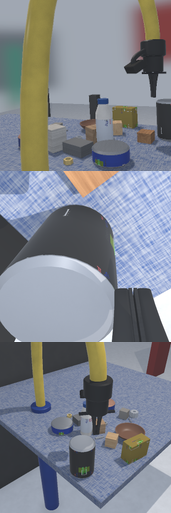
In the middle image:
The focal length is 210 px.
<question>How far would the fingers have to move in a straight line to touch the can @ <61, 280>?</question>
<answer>~3.7 centimetres</answer>
